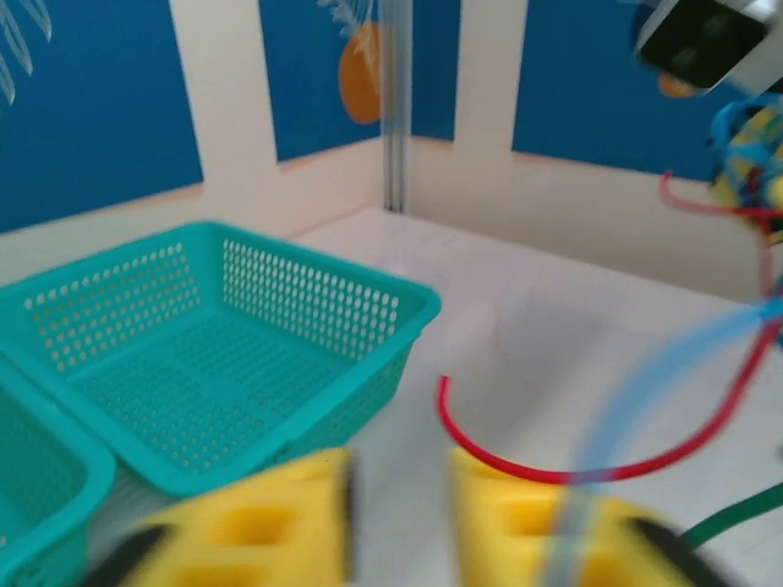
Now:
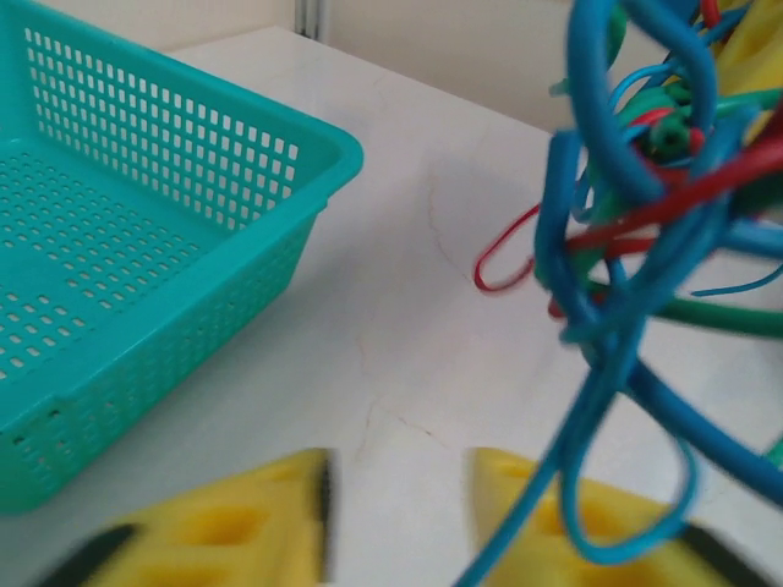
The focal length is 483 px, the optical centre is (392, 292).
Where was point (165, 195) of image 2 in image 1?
[306, 337]
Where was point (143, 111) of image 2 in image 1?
[295, 284]
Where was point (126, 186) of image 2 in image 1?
[279, 333]
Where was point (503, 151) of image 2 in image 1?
[555, 283]
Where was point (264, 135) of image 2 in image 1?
[376, 291]
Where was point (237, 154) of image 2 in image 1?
[357, 306]
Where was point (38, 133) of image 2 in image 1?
[222, 302]
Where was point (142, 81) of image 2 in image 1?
[296, 264]
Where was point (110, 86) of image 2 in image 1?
[275, 269]
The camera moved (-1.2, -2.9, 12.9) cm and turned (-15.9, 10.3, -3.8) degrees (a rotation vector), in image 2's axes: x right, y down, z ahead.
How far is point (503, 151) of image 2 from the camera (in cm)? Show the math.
Same point in image 1: (555, 283)
Lens distortion: small
Corrected for the turn = (555, 283) rotated by (15.9, -10.3, 3.8) degrees = (472, 156)
Parallax in x = 472 - 503 = -31 px
Pixels from centre = 472 - 392 = 80 px
Depth = (focal length · move right - pixels from centre · move ahead) / parallax = (483 · (-1.2) - 80 · 12.9) / (-31) = (-579.6 - 1032) / (-31) = -1611.6 / (-31) = 52.0 cm
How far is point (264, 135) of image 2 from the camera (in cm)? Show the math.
Same point in image 1: (376, 291)
Lens distortion: small
Corrected for the turn = (376, 291) rotated by (15.9, -10.3, 3.8) degrees = (289, 147)
Parallax in x = 289 - 264 = 25 px
Pixels from centre = 289 - 392 = -103 px
Depth = (focal length · move right - pixels from centre · move ahead) / parallax = (483 · (-1.2) - (-103) · 12.9) / 25 = (-579.6 - (-1328.7)) / 25 = 749.1 / 25 = 30.0 cm
